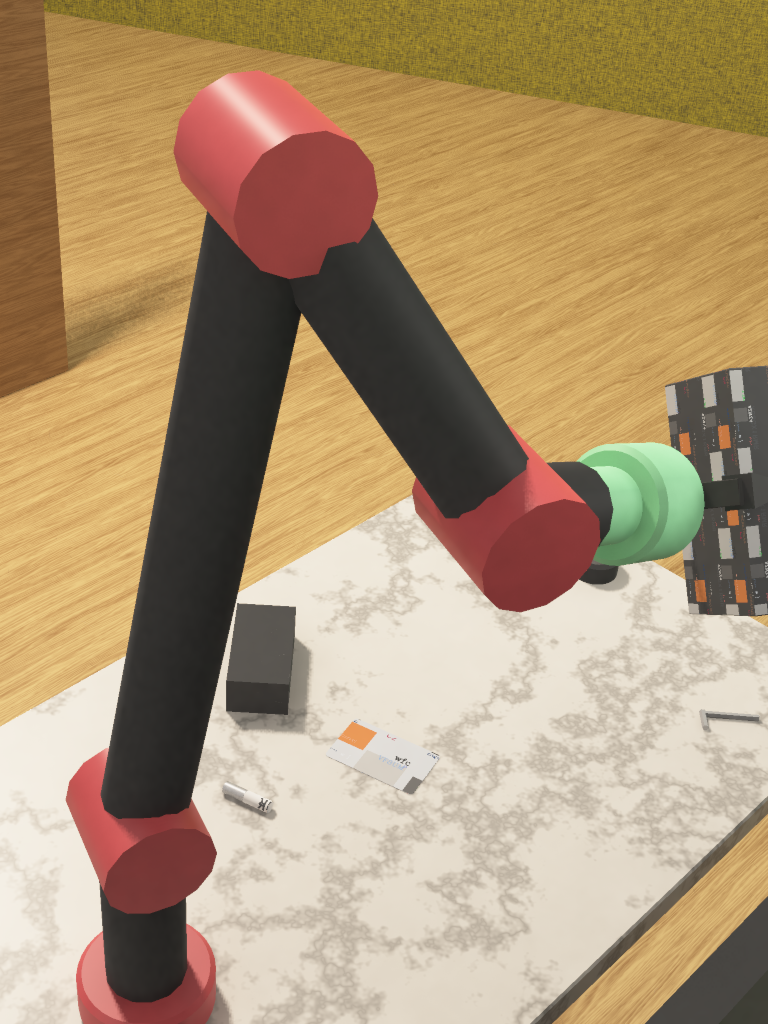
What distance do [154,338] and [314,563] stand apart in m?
1.866

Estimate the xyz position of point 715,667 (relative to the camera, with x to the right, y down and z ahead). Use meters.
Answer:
(0.316, 0.148, 1.390)

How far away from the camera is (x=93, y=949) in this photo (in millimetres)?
1045

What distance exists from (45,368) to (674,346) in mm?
1417

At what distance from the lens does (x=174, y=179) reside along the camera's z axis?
3920 millimetres

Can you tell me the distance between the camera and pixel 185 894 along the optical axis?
94.3 centimetres

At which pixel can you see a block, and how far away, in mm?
(261,659), 1300 mm

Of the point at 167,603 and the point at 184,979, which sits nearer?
the point at 167,603

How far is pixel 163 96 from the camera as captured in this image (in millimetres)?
4394

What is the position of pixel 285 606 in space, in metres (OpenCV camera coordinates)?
(-0.092, 0.088, 1.361)

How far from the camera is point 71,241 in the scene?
358.5 centimetres

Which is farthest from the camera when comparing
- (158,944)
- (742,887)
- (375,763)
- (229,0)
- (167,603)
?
(229,0)

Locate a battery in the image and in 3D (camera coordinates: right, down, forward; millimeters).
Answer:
(247, 797), at (-113, 236, 1205)

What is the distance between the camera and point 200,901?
112.9 centimetres

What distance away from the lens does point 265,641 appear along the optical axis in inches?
51.97

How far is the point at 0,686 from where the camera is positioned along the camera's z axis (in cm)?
232.4

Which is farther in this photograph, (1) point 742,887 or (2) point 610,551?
(1) point 742,887

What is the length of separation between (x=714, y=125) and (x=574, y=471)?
394.2cm

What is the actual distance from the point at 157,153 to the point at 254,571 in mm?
1862
